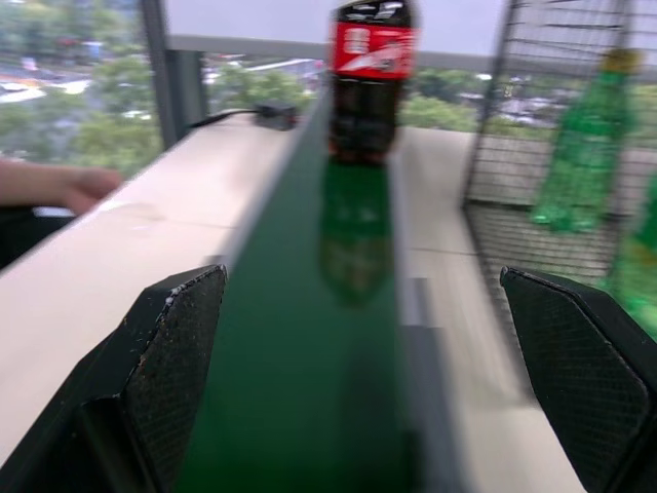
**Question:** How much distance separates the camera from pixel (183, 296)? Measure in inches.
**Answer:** Approximately 2.9 inches.

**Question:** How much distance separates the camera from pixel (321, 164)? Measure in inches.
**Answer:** Approximately 12.1 inches.

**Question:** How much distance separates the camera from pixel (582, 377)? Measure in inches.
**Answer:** Approximately 2.7 inches.

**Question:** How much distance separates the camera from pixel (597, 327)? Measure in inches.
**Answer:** Approximately 2.6 inches.

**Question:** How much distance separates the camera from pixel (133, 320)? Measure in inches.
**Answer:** Approximately 2.6 inches.

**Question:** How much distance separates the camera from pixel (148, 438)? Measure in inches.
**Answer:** Approximately 2.4 inches.

